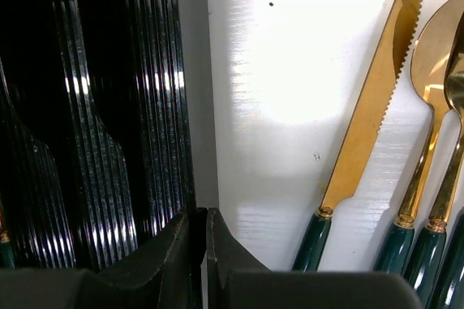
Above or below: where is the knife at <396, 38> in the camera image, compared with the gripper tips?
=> Above
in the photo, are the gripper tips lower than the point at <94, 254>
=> No
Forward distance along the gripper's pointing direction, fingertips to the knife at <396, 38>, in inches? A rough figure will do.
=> Roughly 2 in
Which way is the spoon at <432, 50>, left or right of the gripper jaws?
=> Right
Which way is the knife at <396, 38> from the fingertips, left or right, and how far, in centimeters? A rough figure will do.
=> Right 9 cm
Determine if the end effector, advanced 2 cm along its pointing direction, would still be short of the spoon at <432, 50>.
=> Yes
